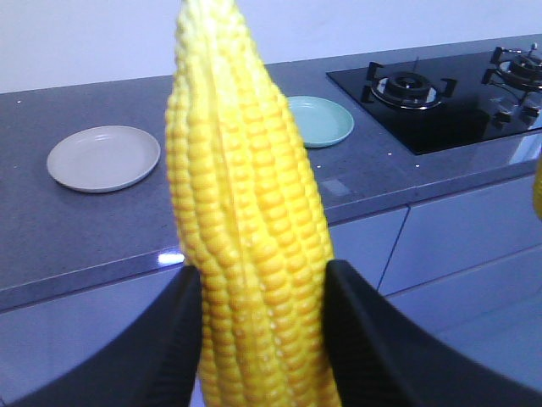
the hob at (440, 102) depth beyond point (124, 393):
97.9 centimeters
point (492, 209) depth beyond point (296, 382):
84.9 centimeters
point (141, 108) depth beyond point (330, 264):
84.6 centimeters
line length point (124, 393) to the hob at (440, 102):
111.1 centimeters
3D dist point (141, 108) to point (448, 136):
69.6 centimeters
